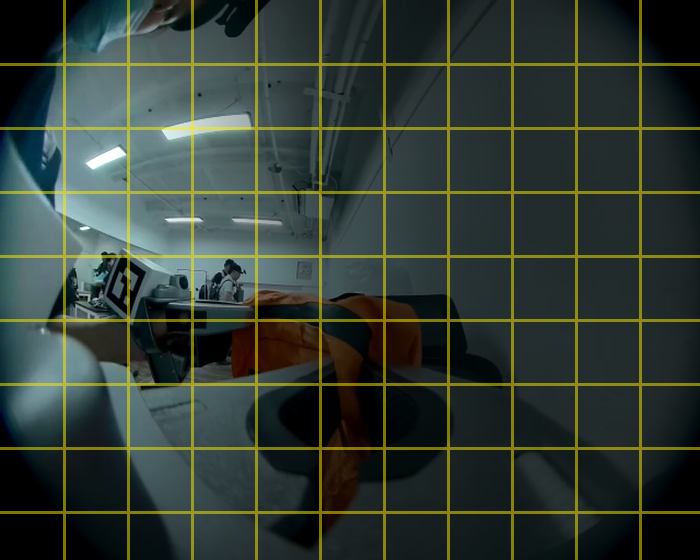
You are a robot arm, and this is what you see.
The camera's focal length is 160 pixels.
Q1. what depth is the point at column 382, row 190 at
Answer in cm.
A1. 118.5

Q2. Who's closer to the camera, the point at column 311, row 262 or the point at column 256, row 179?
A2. point at column 256, row 179

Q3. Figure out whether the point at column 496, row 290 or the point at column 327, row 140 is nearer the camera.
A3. point at column 496, row 290

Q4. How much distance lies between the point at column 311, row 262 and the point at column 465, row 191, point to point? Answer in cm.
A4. 501.0

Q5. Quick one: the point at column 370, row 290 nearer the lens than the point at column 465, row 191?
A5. no

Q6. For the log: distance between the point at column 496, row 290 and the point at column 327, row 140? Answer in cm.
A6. 203.3

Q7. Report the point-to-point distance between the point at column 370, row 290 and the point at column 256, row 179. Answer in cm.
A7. 373.7

